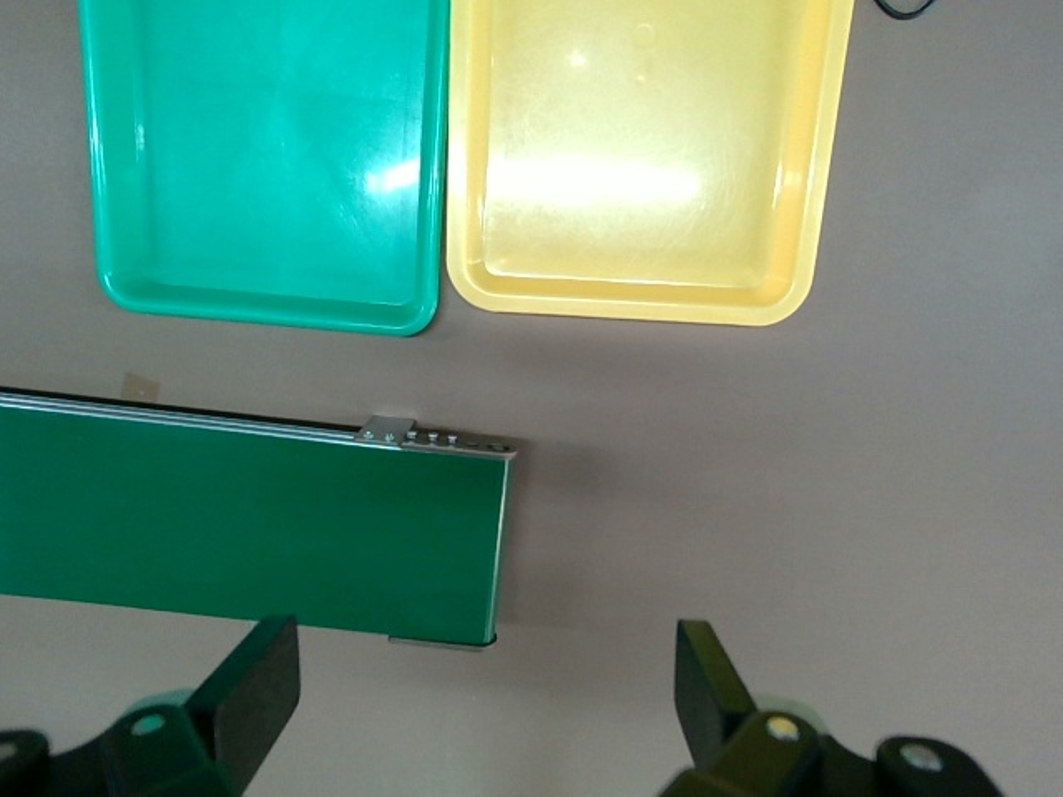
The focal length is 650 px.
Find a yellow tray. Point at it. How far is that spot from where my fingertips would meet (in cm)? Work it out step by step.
Where the fingertips would meet: pixel (493, 635), depth ≈ 16.4 cm
Yellow tray: pixel (640, 141), depth ≈ 46.7 cm
Ahead = object depth − fingertip depth = 46.7 − 16.4 = 30.3 cm
Right of the fingertips ≈ 8.7 cm
Down from the fingertips ≈ -24.9 cm
Straight-line distance = √(ahead² + right² + down²) = √(30.3² + 8.7² + (-24.9)²) = 40.2 cm
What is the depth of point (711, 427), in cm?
51.6
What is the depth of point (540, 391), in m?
0.51
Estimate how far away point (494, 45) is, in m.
0.45
